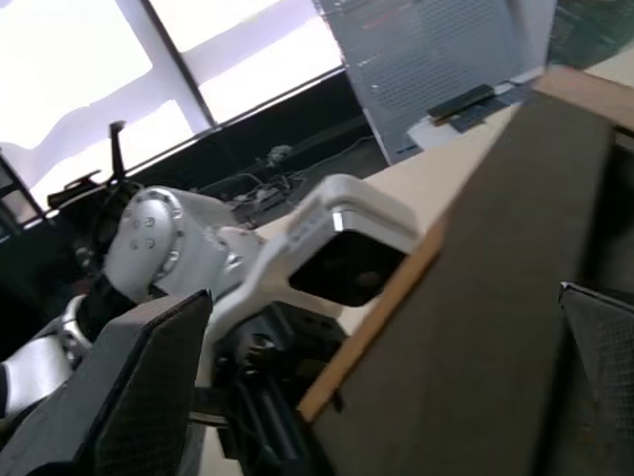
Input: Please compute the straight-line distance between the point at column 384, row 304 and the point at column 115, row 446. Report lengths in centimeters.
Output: It comes to 10.8 cm.
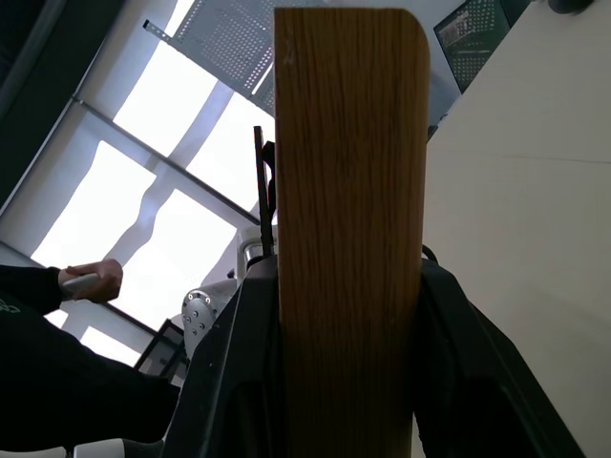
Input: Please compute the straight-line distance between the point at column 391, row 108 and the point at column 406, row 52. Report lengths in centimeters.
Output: It comes to 1.0 cm.
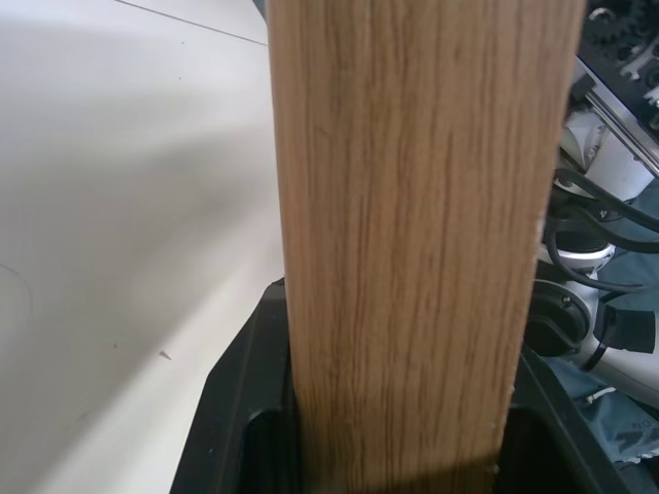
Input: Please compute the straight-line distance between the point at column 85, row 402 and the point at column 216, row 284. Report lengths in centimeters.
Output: It comes to 11.8 cm.
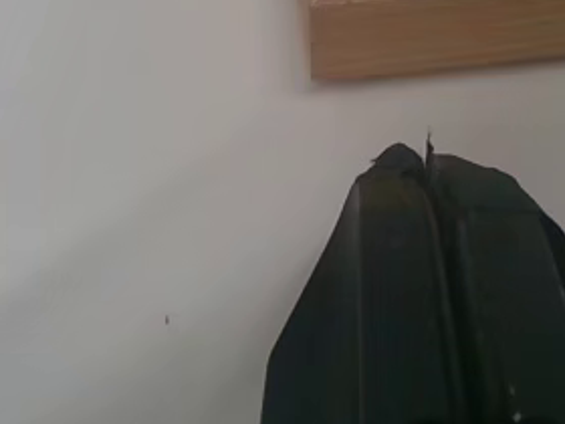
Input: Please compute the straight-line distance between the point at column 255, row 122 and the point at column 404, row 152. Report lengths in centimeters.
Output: It comes to 4.6 cm.
